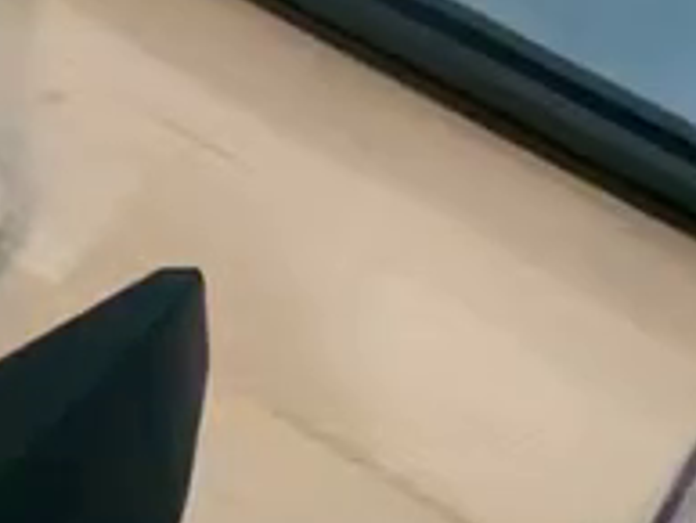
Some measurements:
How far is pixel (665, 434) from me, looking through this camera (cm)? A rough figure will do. Approximately 29 centimeters
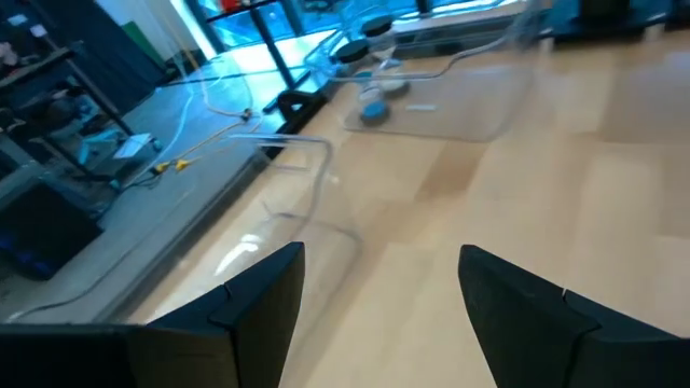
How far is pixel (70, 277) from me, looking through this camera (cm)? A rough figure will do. Approximately 227 centimeters
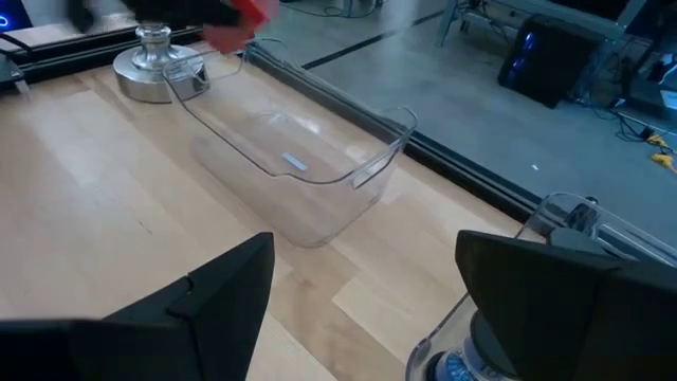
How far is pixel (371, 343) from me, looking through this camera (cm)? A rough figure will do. Approximately 30 centimeters
